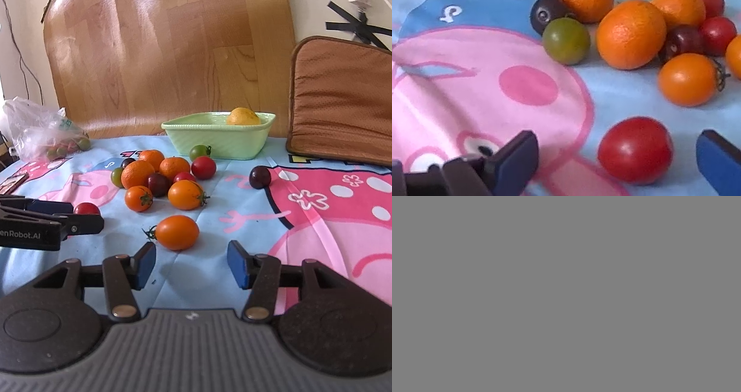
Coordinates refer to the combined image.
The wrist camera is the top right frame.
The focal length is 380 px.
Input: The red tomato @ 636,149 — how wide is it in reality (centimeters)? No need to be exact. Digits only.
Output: 3
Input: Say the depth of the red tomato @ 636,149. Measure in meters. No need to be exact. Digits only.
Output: 0.14
